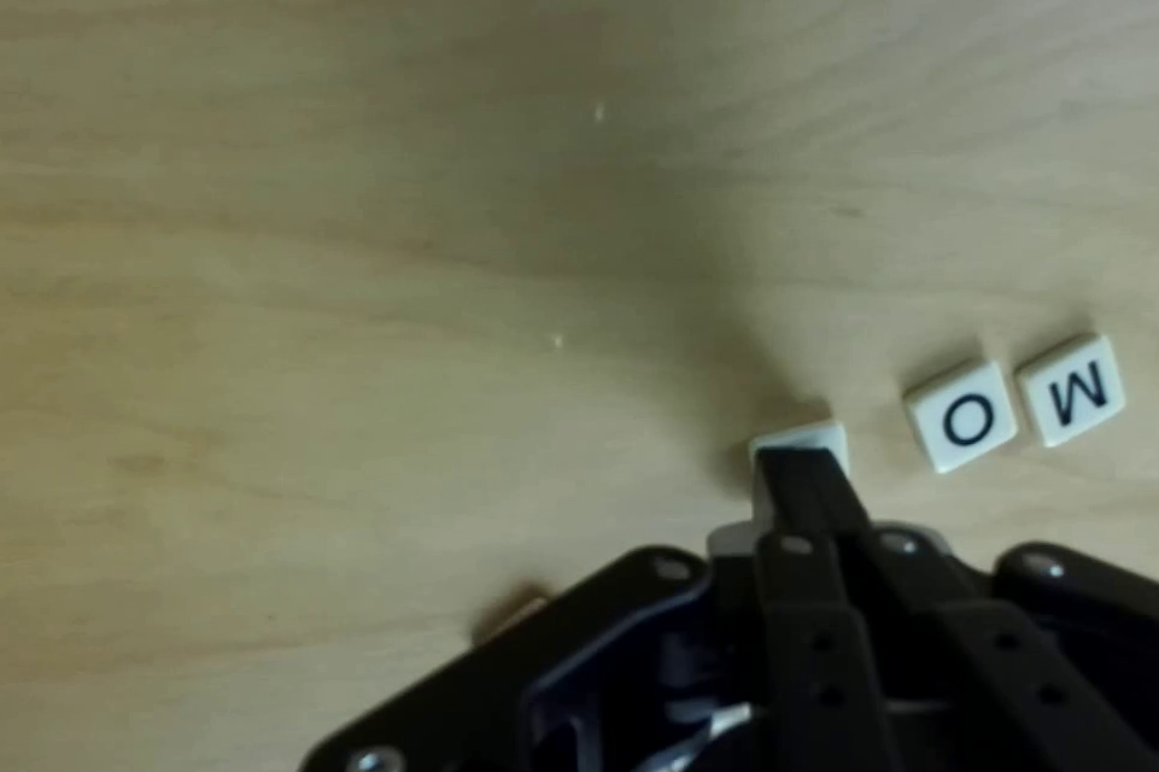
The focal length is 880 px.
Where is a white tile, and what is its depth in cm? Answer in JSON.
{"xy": [959, 407], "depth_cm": 17.6}
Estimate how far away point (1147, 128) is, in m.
0.165
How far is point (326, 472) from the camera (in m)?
0.158
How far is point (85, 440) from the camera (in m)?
0.148
